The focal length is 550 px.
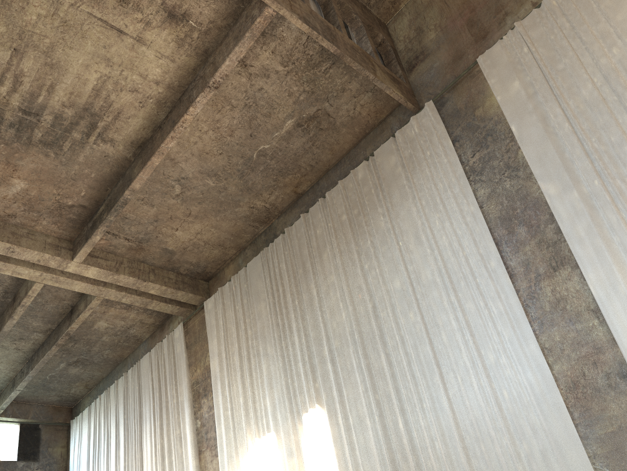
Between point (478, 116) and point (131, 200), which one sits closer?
point (478, 116)

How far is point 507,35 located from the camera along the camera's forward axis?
9.62 m

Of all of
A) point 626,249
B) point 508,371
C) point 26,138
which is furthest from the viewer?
point 26,138

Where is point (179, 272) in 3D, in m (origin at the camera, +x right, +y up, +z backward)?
(-3.49, -0.95, -14.28)

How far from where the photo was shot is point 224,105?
1056cm

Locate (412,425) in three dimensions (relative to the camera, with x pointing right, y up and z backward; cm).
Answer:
(159, -304, -849)

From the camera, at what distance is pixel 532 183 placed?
850 centimetres

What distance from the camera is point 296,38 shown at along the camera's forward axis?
978cm

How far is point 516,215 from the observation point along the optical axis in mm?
8513

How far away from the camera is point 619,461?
6.31 metres

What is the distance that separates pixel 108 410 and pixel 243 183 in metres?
9.47

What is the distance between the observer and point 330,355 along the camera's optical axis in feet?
33.7

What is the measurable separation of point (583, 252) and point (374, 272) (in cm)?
373

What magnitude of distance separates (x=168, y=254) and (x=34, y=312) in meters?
4.26

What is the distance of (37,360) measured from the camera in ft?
51.5

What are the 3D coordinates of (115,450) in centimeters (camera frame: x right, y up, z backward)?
(-593, -636, -1567)

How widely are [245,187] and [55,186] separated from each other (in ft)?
12.6

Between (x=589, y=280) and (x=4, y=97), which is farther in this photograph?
(x=4, y=97)

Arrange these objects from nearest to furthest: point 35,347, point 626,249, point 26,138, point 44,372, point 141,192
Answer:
1. point 626,249
2. point 26,138
3. point 141,192
4. point 35,347
5. point 44,372

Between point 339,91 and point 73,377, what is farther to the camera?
point 73,377

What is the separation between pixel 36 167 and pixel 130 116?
2.23 metres

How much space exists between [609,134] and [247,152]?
21.7ft

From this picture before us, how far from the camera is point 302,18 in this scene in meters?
9.01
